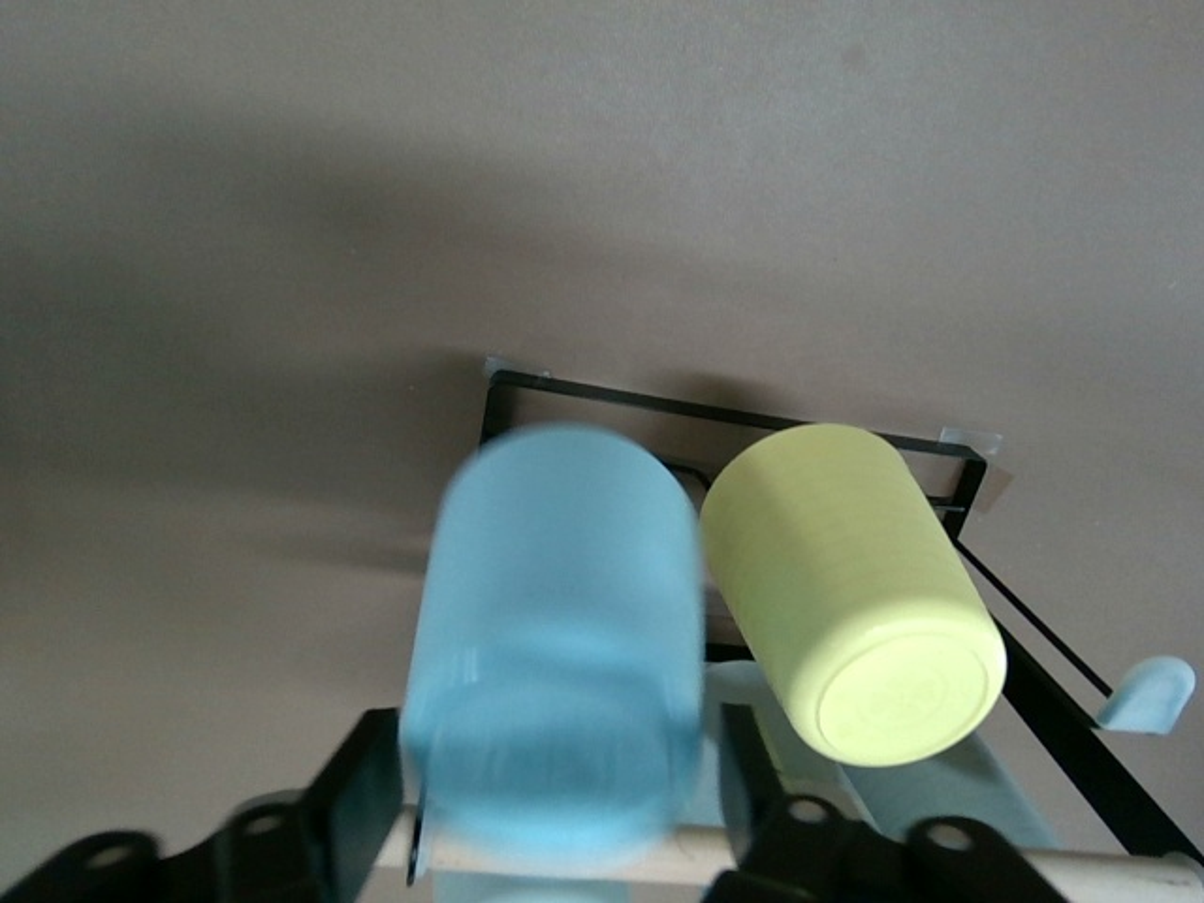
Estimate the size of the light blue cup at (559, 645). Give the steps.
Actual span ≈ 10.0 cm
Opposite edges: (536, 860), (584, 428)
Span in pixels = √((584 - 536)² + (860 - 428)²) = 435 px
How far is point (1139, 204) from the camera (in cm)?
30.5
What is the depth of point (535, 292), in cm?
29.6
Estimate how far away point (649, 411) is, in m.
0.320
